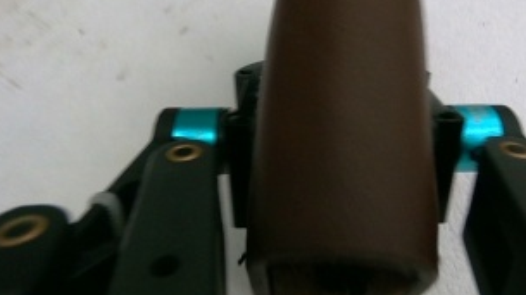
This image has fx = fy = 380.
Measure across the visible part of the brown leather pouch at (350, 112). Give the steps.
Real size ≈ 3.6 cm
Edges: (259, 112), (428, 112)
Apparent size = 428 - 259 = 169 px
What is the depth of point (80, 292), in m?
0.059
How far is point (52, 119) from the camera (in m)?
0.142
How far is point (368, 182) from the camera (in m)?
0.069
